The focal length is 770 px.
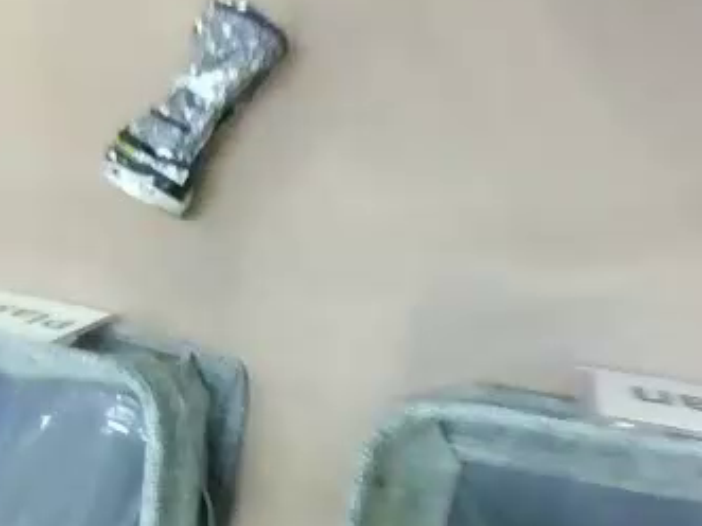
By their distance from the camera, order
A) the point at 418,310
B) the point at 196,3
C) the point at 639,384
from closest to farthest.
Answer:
the point at 639,384
the point at 418,310
the point at 196,3

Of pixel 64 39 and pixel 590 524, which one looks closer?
pixel 590 524

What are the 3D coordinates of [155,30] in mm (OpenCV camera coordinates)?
(-125, -157, 483)

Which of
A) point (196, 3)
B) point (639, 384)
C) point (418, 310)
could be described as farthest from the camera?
point (196, 3)

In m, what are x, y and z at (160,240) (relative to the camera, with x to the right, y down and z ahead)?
(-0.116, -0.015, 0.457)

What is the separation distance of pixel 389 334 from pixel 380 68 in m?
0.157

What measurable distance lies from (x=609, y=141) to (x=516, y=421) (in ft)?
0.598

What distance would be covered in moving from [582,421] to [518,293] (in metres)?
0.107

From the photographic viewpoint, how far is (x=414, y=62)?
445mm

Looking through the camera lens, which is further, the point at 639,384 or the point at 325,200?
the point at 325,200

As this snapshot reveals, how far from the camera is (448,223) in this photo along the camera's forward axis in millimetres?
425

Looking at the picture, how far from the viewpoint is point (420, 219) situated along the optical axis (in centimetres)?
42.8

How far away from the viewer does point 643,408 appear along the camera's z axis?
13.41 inches

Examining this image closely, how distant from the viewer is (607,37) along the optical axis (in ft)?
1.394

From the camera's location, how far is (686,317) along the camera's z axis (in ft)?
1.286

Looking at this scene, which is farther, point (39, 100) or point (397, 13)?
point (39, 100)

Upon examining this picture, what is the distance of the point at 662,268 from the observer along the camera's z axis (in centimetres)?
39.8

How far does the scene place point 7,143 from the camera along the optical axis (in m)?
0.492

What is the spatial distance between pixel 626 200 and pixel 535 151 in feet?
0.189

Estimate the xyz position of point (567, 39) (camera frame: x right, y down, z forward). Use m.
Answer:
(0.130, -0.133, 0.430)

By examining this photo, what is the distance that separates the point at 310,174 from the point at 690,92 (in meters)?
0.230

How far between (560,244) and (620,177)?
0.172 ft

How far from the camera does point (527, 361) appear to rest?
0.405 m
